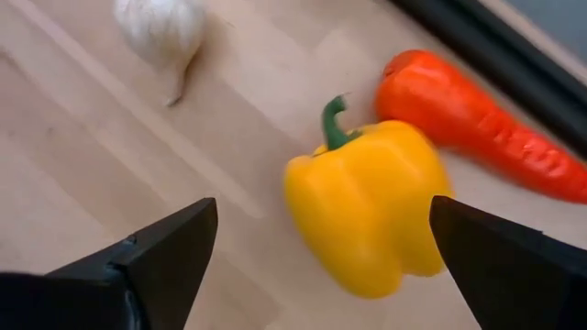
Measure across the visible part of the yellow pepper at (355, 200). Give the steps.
Physical size ≈ 6.9 cm
Opposite edges: (299, 229), (439, 159)
Size in pixels = √((439 - 299)² + (229 - 159)²) = 157 px
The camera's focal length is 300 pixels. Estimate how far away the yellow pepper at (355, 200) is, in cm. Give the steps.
Depth = focal length × physical size / size in pixels = 300 × 6.9 / 157 = 13.2 cm
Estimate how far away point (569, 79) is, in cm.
14.6
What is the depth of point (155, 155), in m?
0.208
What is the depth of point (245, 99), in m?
0.194
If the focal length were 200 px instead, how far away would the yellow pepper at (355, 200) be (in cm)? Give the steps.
Depth = focal length × physical size / size in pixels = 200 × 6.9 / 157 = 8.8 cm
